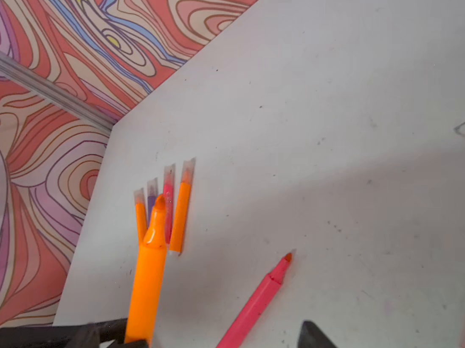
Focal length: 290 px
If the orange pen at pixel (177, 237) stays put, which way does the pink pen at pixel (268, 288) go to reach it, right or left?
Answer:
left
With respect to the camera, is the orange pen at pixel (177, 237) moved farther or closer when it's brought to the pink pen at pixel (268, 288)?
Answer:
closer
